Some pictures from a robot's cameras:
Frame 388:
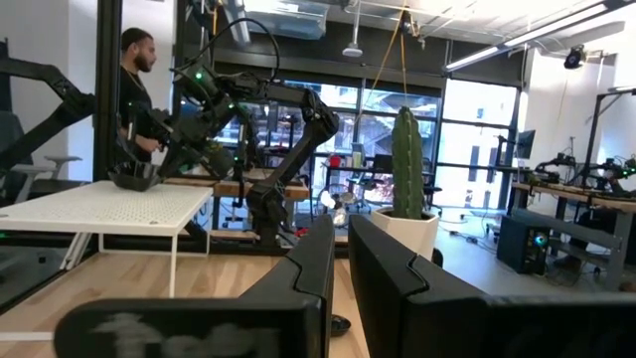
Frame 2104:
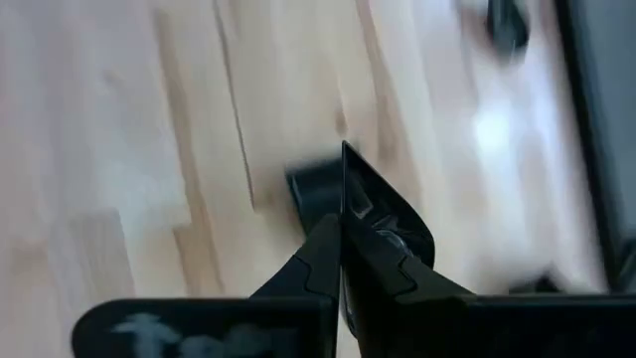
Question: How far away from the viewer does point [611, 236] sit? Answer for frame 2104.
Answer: Looks like 0.34 metres.

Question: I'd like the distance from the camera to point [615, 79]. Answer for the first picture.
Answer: Maybe 3.75 metres.

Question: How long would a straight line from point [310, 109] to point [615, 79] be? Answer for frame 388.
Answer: ~4.68 metres

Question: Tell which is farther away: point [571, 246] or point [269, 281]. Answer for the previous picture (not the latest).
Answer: Probably point [571, 246].

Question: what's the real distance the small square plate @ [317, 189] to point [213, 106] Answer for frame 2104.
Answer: About 0.10 metres, straight-line.

